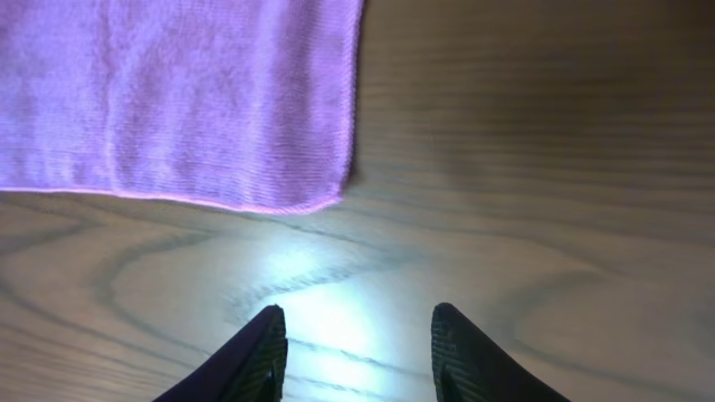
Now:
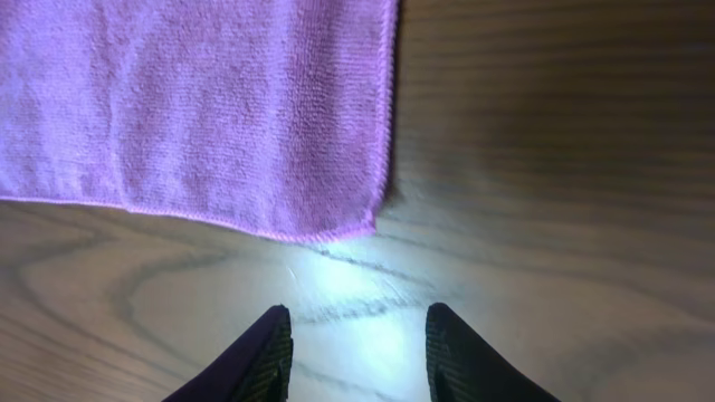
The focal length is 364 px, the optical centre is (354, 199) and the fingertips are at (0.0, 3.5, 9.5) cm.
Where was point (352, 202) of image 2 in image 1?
[322, 180]
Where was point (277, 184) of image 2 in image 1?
[260, 164]
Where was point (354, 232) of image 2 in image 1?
[325, 204]
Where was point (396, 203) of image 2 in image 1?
[357, 182]
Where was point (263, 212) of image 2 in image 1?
[246, 190]
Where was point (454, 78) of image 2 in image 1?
[404, 80]
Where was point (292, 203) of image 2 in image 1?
[272, 180]
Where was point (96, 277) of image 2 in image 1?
[78, 263]
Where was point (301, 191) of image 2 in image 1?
[280, 170]
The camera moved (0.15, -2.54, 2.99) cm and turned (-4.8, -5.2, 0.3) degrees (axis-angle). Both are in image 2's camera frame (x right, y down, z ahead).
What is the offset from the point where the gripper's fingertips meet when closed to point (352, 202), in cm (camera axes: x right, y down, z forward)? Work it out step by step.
Same point in image 1: (322, 180)
Lens distortion: small
With the camera's turn undone = (322, 180) rotated by (4.8, 5.2, -0.3) degrees = (355, 149)
Disparity in y = 149 - 202 = -53 px
Pixels from centre = 149 - 199 = -50 px
Depth = (focal length * move down - pixels from centre * move ahead) / disparity = (364 * (-2.54) - (-50) * 2.99) / (-53) = (-924.56 - (-149.5)) / (-53) = -775.06 / (-53) = 14.6 cm
Right of the camera = (x - centre x) * depth / focal length = (352 - 354) * 14.6 / 364 = -0.1 cm
Down from the camera = (y - centre y) * depth / focal length = (202 - 199) * 14.6 / 364 = 0.1 cm
Offset = (right, down, depth) - fingertips = (-0.1, 0.1, 14.6) - (0.0, 3.5, 9.5) = (-0.1, -3.4, 5.1) cm
If I closed now, would that point be between the fingertips? no
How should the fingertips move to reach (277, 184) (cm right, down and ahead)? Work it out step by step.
Same point in image 1: (260, 164)
Lens distortion: small
With the camera's turn undone = (260, 164) rotated by (4.8, 5.2, -0.3) degrees = (293, 134)
Disparity in y = 134 - 184 = -50 px
Pixels from centre = 134 - 199 = -65 px
Depth = (focal length * move down - pixels from centre * move ahead) / disparity = (364 * (-2.54) - (-65) * 2.99) / (-50) = (-924.56 - (-194.35)) / (-50) = -730.21 / (-50) = 14.6 cm
Right of the camera = (x - centre x) * depth / focal length = (277 - 354) * 14.6 / 364 = -3.1 cm
Down from the camera = (y - centre y) * depth / focal length = (184 - 199) * 14.6 / 364 = -0.6 cm
Offset = (right, down, depth) - fingertips = (-3.1, -0.6, 14.6) - (0.0, 3.5, 9.5) = (-3.1, -4.1, 5.1) cm
If I closed now, would that point be between the fingertips? no
